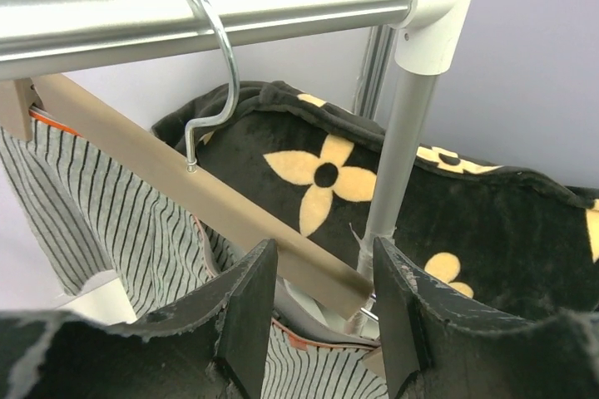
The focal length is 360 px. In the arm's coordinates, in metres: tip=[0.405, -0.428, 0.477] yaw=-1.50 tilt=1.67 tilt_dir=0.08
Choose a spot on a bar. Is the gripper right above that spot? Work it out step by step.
Bar: pixel (37, 37)
Where the gripper would land: (322, 256)
Gap right in the image ≈ -0.077 m
Gap up in the image ≈ -0.004 m
Image right, in the arm's axes = (cos(yaw), sin(yaw)) = (cos(-1.50), sin(-1.50)) = (0.071, -0.997)
Image up, in the arm's axes = (-sin(yaw), cos(yaw)) = (0.997, 0.071)
Move = gap right * image right + gap up * image up = -0.077 * (0.071, -0.997) + (-0.004) * (0.997, 0.071) = (-0.009, 0.076) m
Goal = tip + move = (0.405, -0.428) + (-0.009, 0.076) = (0.396, -0.352) m
Length of the move = sqrt((-0.009)^2 + 0.076^2) = 0.077 m
Lined up (within 0.02 m)? 0.077 >= 0.02, so no
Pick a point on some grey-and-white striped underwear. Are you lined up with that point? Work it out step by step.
Grey-and-white striped underwear: pixel (86, 194)
Where the gripper would land: (322, 256)
Gap right in the image ≈ -0.129 m
Gap up in the image ≈ 0.050 m
Image right, in the arm's axes = (cos(yaw), sin(yaw)) = (cos(-1.50), sin(-1.50)) = (0.071, -0.997)
Image up, in the arm's axes = (-sin(yaw), cos(yaw)) = (0.997, 0.071)
Move = gap right * image right + gap up * image up = -0.129 * (0.071, -0.997) + 0.050 * (0.997, 0.071) = (0.041, 0.132) m
Goal = tip + move = (0.405, -0.428) + (0.041, 0.132) = (0.446, -0.296) m
Length of the move = sqrt(0.041^2 + 0.132^2) = 0.138 m
Lined up (within 0.02 m)? 0.138 >= 0.02, so no
